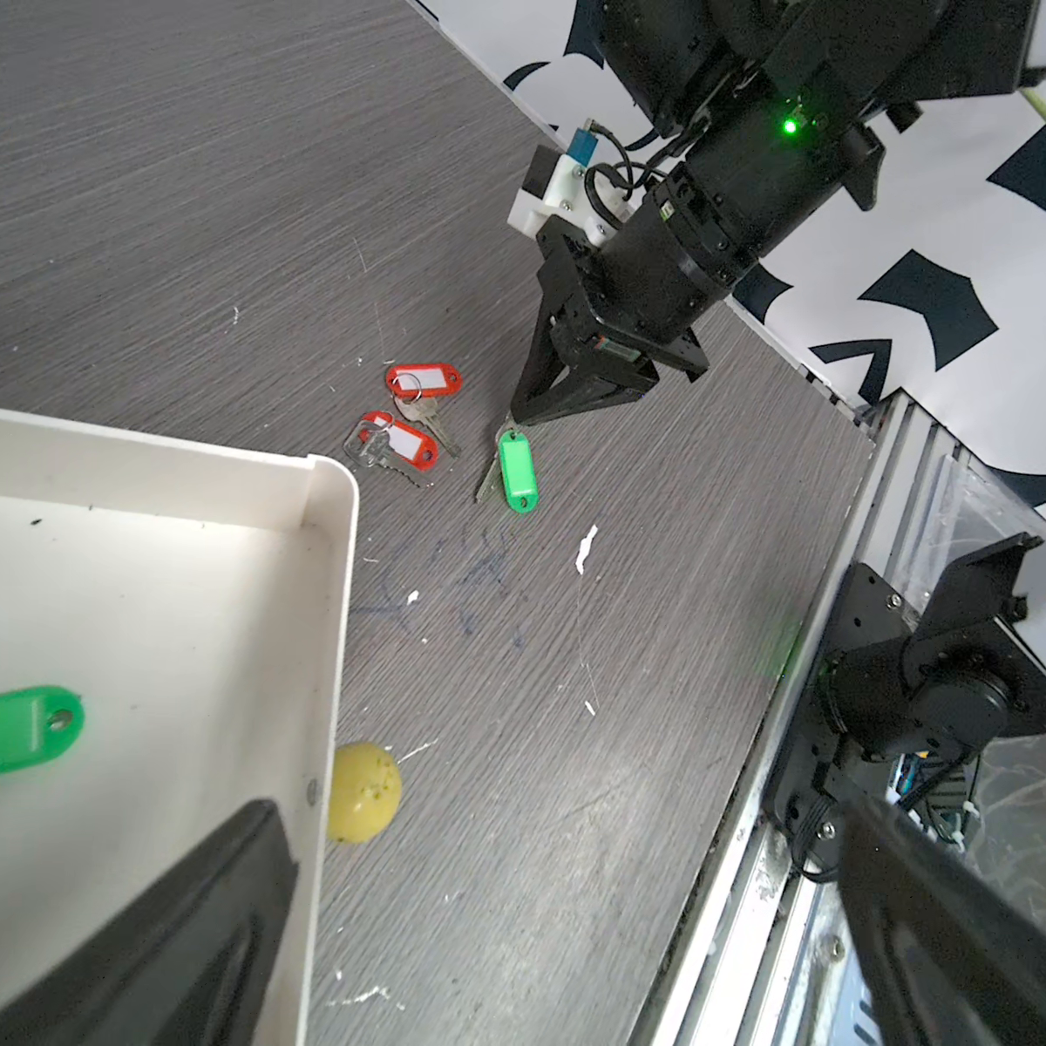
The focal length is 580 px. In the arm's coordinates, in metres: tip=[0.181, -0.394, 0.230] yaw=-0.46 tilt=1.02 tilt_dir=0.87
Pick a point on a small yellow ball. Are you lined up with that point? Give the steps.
Small yellow ball: pixel (363, 791)
Spot straight below the gripper: (385, 845)
Offset right in the picture ~ -0.022 m
Offset up in the picture ~ 0.013 m
Picture right, in the arm's axes = (cos(yaw), sin(yaw)) = (cos(-0.46), sin(-0.46)) = (0.896, -0.444)
Picture up, in the arm's axes = (-sin(yaw), cos(yaw)) = (0.444, 0.896)
Move = offset right * picture right + offset up * picture up = -0.022 * (0.896, -0.444) + 0.013 * (0.444, 0.896) = (-0.014, 0.021) m
Target = tip + move = (0.181, -0.394) + (-0.014, 0.021) = (0.167, -0.373) m
Length of the move = sqrt((-0.014)**2 + 0.021**2) = 0.025 m
Lined up (within 0.02 m)? 0.025 >= 0.02, so no
